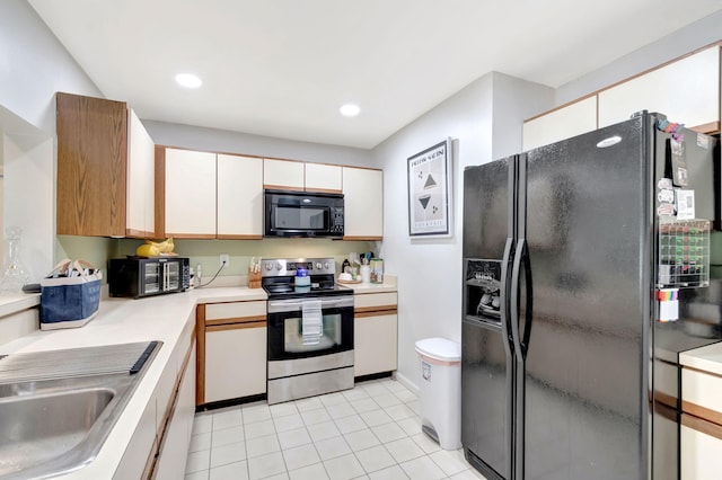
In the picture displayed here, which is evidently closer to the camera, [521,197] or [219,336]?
[521,197]

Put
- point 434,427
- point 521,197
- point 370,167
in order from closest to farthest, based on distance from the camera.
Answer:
point 521,197 → point 434,427 → point 370,167

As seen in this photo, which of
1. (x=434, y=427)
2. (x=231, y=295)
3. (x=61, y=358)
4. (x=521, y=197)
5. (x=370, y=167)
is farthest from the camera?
(x=370, y=167)

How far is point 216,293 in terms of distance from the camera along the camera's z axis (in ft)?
8.57

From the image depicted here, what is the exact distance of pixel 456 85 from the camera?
2.20 metres

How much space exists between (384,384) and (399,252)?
4.06 feet

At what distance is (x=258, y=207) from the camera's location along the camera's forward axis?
2.89 metres

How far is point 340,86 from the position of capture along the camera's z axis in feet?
7.22

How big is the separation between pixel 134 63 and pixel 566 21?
2.41 meters

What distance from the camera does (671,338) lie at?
3.86 feet

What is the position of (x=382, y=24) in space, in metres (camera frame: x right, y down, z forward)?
(0.11, -1.09, 1.59)

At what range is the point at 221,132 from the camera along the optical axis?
3.02 metres

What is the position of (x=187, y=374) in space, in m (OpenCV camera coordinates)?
(-1.02, 0.80, 1.87)

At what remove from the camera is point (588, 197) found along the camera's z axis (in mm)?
1266

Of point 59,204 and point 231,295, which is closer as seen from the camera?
point 59,204

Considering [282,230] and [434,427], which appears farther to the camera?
[282,230]

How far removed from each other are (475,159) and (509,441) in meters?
1.63

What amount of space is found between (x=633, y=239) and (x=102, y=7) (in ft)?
8.03

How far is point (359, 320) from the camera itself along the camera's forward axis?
2.90 metres

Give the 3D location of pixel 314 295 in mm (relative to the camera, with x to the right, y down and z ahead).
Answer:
(-401, 478, 2701)

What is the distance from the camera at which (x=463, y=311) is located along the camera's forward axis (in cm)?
193

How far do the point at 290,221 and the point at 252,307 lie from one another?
832 mm

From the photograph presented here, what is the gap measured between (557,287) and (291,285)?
2312mm
